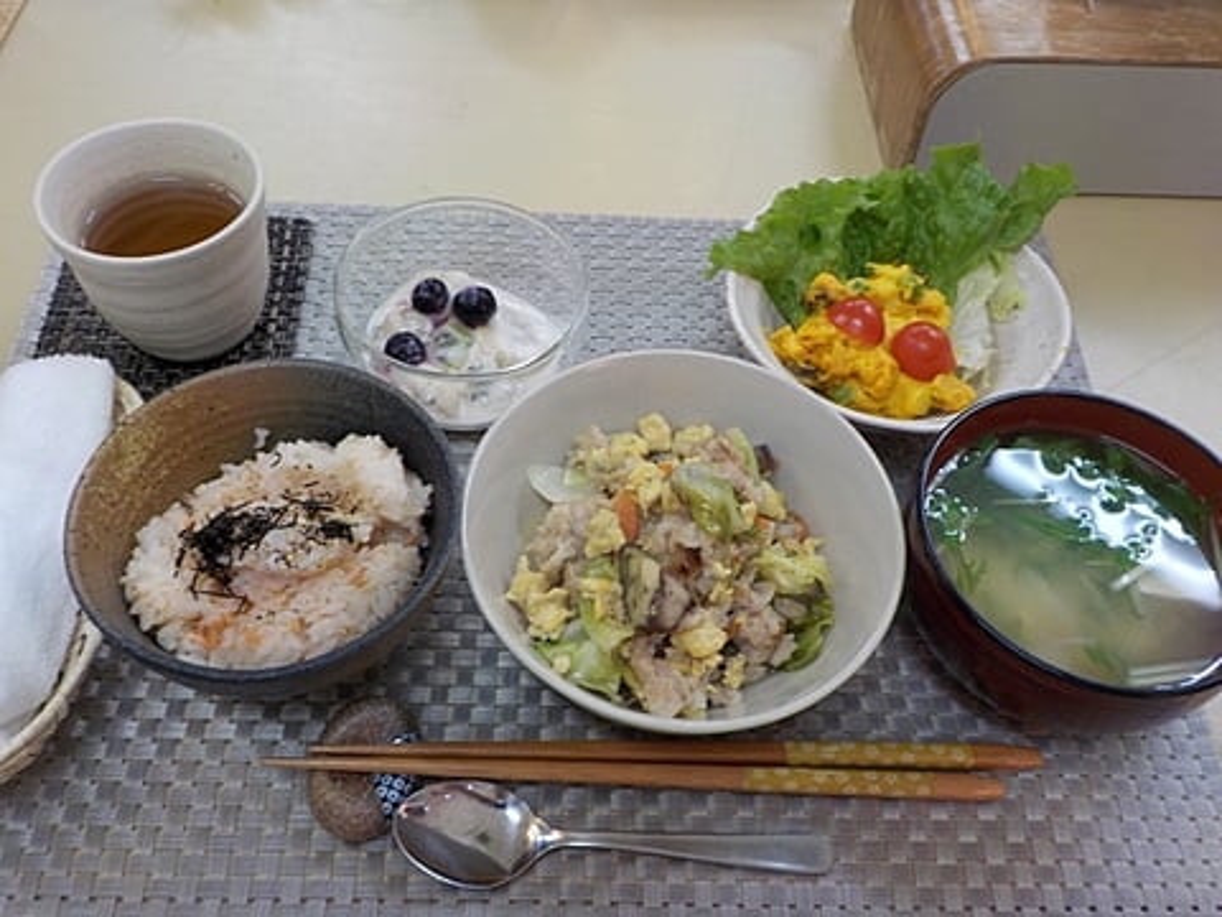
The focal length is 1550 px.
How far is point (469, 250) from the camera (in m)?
0.64
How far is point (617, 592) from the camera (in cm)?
48.9
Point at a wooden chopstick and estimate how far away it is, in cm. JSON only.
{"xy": [670, 775], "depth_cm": 47.9}
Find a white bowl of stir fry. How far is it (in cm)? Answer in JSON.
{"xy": [683, 543], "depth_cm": 49.4}
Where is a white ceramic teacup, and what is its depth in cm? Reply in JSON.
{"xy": [169, 278], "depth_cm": 53.2}
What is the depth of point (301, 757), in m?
0.49
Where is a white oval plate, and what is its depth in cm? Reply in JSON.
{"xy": [1011, 355], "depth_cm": 59.6}
